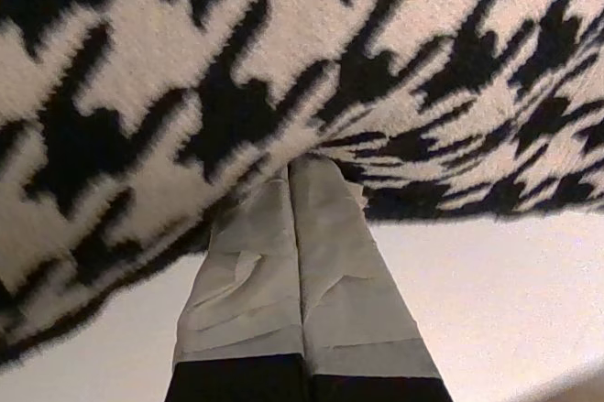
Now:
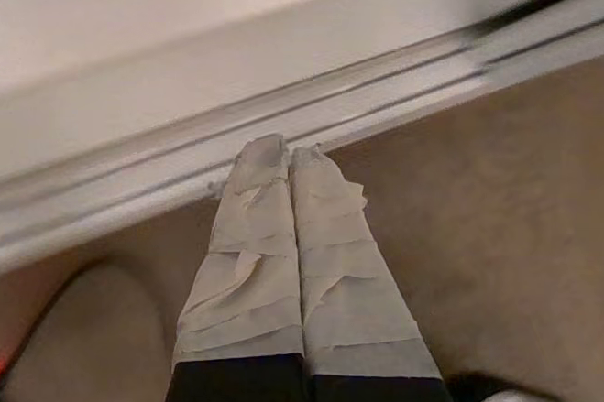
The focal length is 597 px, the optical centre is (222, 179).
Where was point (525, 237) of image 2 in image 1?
out of view
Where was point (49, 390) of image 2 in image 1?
out of view
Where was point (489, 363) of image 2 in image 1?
out of view
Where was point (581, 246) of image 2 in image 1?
out of view
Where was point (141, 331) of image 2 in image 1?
out of view
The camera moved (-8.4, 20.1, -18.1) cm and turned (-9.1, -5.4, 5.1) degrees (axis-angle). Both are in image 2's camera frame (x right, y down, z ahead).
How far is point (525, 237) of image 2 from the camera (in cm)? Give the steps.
In image 1: out of view, so can't triangulate
Depth ≈ 101.6 cm
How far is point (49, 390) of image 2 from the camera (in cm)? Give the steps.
In image 1: out of view, so can't triangulate
Depth ≈ 81.7 cm
